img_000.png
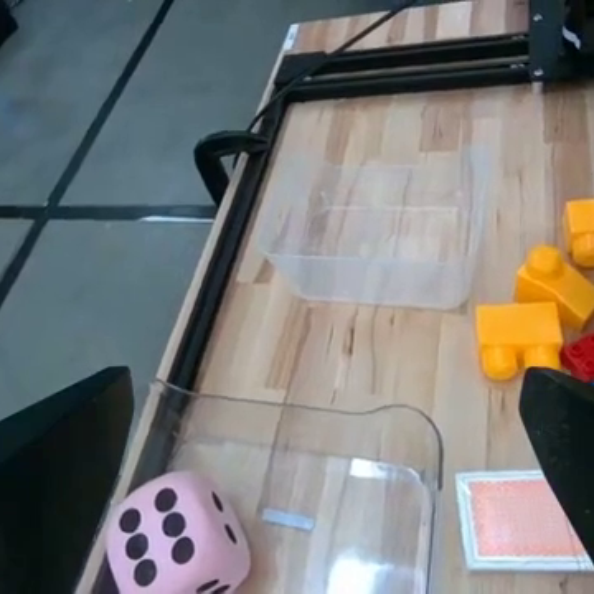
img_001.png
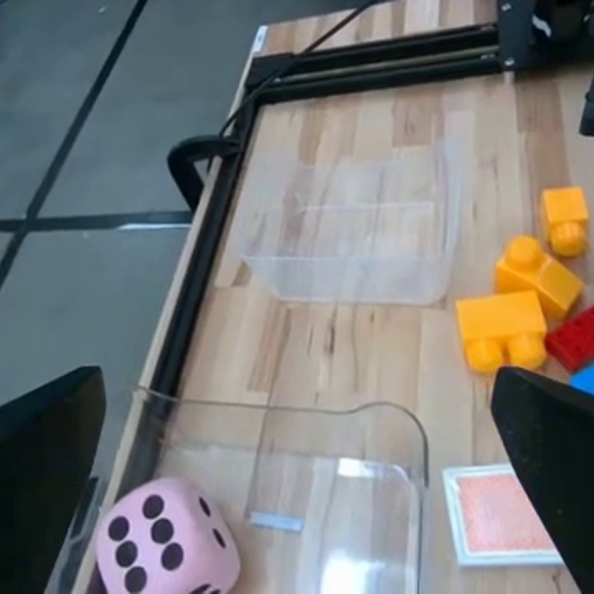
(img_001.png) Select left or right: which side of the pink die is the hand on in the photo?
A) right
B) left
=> A
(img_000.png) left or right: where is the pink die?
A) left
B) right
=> A
